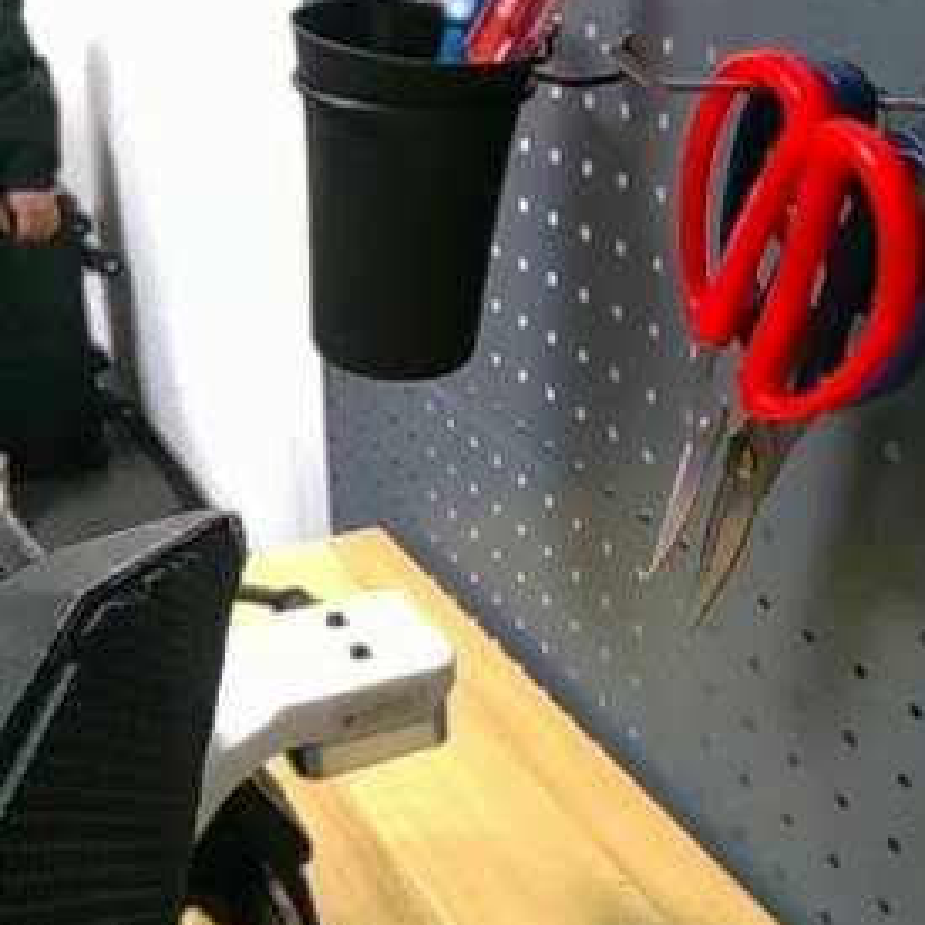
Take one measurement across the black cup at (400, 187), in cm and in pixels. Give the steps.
Real size ≈ 6.6 cm
Opposite edges: (310, 193), (501, 182)
Apparent size = √((501 - 310)² + (193 - 182)²) = 191 px
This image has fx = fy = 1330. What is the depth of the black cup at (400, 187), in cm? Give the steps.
Depth = focal length × real size / apparent size = 1330 × 6.6 / 191 = 46.0 cm
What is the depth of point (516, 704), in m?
0.581
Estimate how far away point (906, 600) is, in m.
0.388
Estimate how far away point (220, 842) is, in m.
0.352
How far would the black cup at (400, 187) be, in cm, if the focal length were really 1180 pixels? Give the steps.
Depth = focal length × real size / apparent size = 1180 × 6.6 / 191 = 40.8 cm
